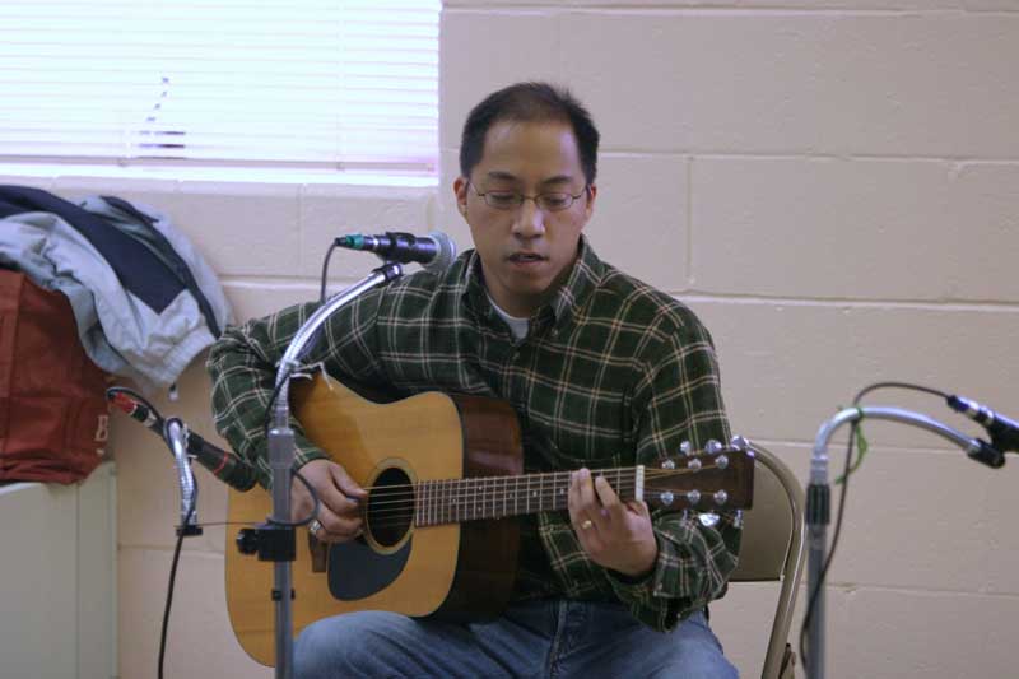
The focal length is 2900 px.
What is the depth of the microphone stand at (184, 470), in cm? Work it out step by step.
Edge pixels: (175, 417), (191, 536)
Actual size across the view: about 12.5 cm
Size in pixels = sqrt((191 - 175)^2 + (536 - 417)^2) = 120 px
Depth = focal length * actual size / size in pixels = 2900 * 12.5 / 120 = 302.1 cm
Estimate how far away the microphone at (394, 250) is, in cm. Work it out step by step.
Edge pixels: (335, 238), (455, 254)
Actual size across the view: about 12.8 cm
Size in pixels = sqrt((455 - 335)^2 + (254 - 238)^2) = 121 px
Depth = focal length * actual size / size in pixels = 2900 * 12.8 / 121 = 306.8 cm
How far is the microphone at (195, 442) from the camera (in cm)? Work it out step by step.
Edge pixels: (112, 387), (253, 486)
Actual size across the view: about 18.5 cm
Size in pixels = sqrt((253 - 112)^2 + (486 - 387)^2) = 172 px
Depth = focal length * actual size / size in pixels = 2900 * 18.5 / 172 = 311.9 cm
